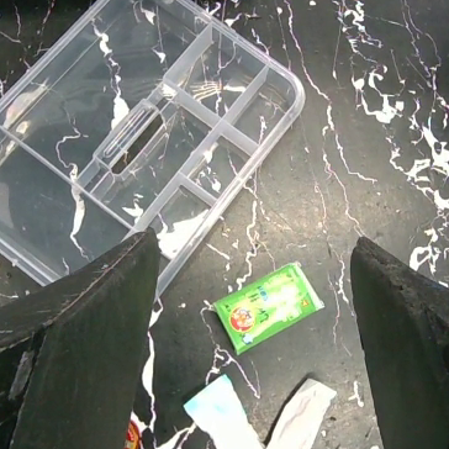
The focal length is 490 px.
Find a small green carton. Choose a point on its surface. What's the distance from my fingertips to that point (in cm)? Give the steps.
Where the fingertips would meet: at (251, 248), depth ≈ 14.9 cm
Small green carton: at (257, 312), depth ≈ 29.3 cm
Forward = object depth - fingertip depth = 29.3 - 14.9 = 14.4 cm
Right of the fingertips ≈ 0.2 cm
Down from the fingertips ≈ 5.7 cm
Straight-line distance = √(forward² + right² + down²) = √(14.4² + 0.2² + 5.7²) = 15.5 cm
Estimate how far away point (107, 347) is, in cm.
10.4
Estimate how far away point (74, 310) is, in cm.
8.8
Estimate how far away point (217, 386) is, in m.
0.296
